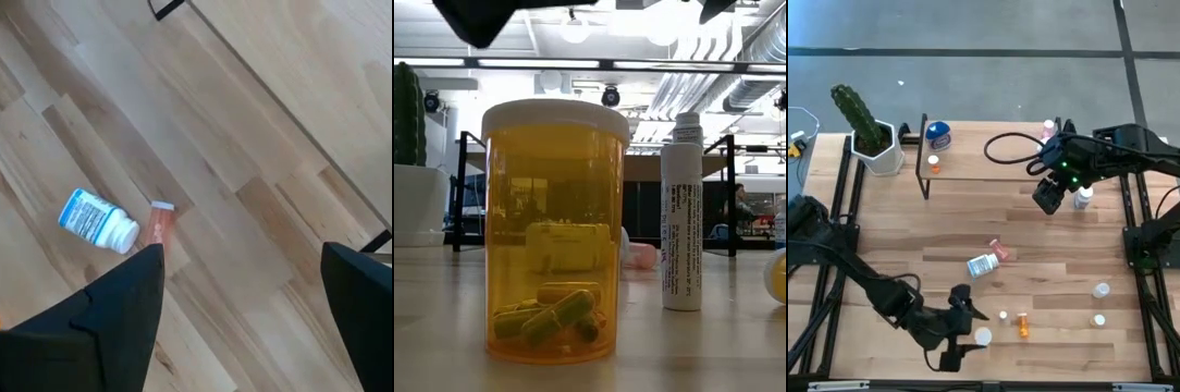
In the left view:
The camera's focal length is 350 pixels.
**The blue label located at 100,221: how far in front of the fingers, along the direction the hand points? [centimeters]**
26.6 cm.

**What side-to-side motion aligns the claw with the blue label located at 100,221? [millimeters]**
140 mm to the left or so.

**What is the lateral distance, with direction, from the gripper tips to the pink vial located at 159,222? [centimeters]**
Just about 7.8 cm to the left.

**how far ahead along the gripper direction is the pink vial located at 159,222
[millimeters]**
Something like 288 mm.

